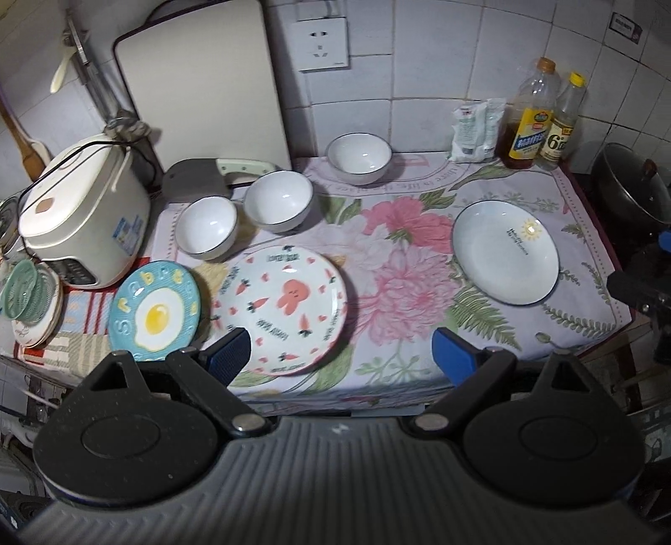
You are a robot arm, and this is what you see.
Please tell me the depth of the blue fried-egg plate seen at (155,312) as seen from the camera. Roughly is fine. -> The camera is 18 in from the blue fried-egg plate seen at (155,312).
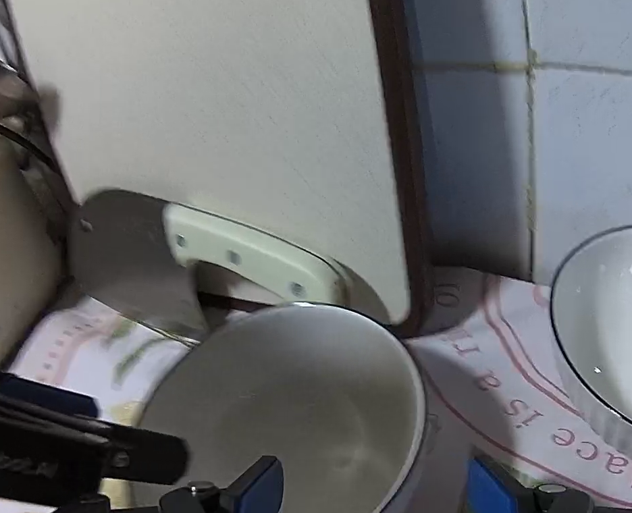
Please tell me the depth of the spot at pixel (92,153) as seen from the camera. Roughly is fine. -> The camera is 12 in from the spot at pixel (92,153).
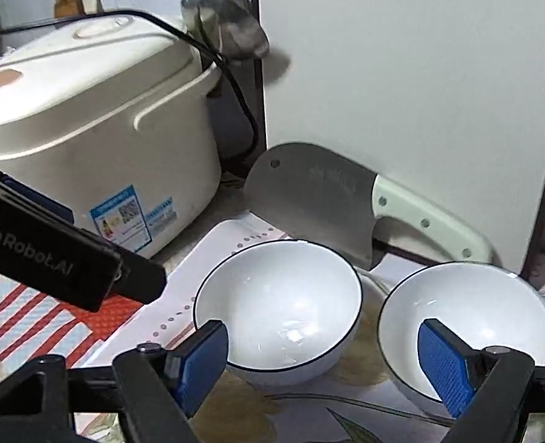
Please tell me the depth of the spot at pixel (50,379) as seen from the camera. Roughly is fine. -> The camera is 3 in from the spot at pixel (50,379).
